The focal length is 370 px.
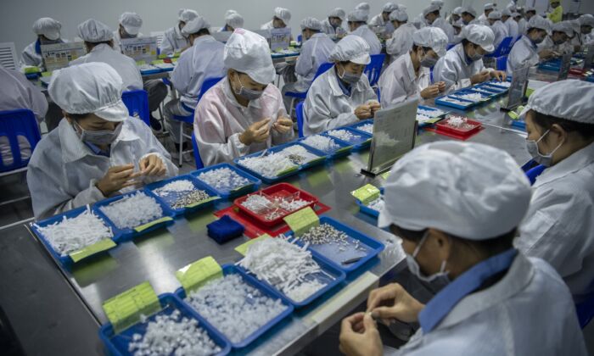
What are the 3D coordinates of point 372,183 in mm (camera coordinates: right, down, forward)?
(389, 29, 1910)

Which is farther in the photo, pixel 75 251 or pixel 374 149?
pixel 374 149

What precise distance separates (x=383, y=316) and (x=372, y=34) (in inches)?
247

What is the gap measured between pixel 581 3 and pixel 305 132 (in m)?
14.5

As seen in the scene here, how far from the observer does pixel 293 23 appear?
941 cm

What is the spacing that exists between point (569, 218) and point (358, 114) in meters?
1.63

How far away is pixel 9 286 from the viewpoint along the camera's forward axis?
1.18m

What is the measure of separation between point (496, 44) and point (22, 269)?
29.3 feet

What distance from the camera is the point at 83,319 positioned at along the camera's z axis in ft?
3.51

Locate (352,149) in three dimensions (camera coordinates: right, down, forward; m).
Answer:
(0.34, -0.17, 2.26)

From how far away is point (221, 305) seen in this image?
1091mm

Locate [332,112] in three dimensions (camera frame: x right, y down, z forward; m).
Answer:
(0.28, -0.52, 2.93)

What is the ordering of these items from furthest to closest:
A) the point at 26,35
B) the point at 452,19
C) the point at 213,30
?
the point at 452,19 > the point at 213,30 > the point at 26,35

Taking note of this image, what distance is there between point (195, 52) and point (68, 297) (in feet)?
11.0

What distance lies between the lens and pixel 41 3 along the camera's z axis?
587cm

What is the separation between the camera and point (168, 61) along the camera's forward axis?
5.10 meters

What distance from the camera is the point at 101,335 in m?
0.93

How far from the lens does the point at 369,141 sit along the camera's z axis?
232cm

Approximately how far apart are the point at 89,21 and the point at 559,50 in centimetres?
758

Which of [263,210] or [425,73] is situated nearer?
[263,210]

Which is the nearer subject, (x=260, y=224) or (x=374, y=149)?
(x=260, y=224)

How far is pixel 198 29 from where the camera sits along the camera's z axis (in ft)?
15.1

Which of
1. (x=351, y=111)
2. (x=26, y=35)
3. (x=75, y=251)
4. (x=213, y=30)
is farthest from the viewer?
(x=213, y=30)
